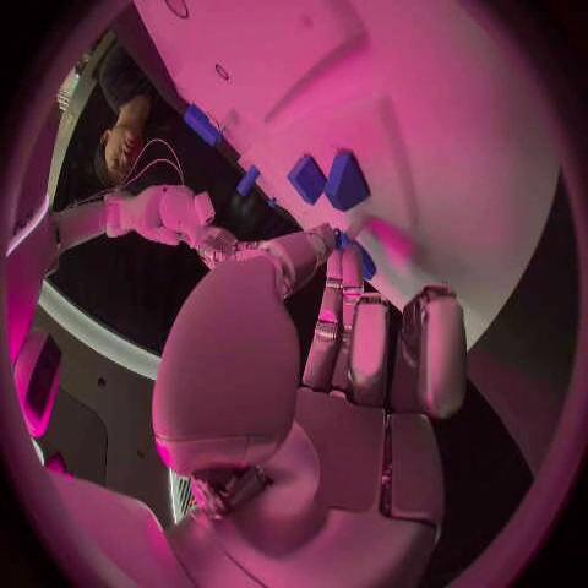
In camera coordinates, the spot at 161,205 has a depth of 0.271m.
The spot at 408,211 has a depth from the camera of 0.061m.
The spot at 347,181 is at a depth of 0.066m.
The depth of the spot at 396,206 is 0.063m.
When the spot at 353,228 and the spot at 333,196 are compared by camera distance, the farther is the spot at 353,228.
